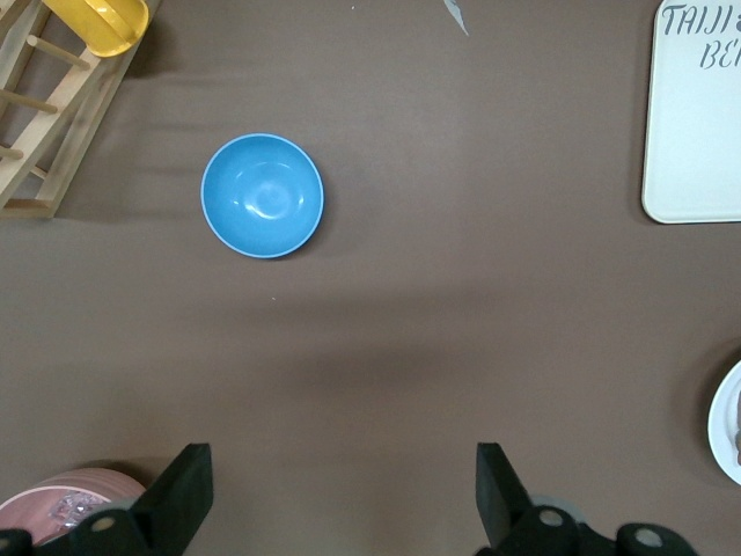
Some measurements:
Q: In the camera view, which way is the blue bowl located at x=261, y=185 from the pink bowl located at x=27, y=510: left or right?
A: Right
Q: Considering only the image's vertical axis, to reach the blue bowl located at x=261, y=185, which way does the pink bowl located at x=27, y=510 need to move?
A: Up
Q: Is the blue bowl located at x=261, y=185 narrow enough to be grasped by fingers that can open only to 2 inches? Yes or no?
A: No
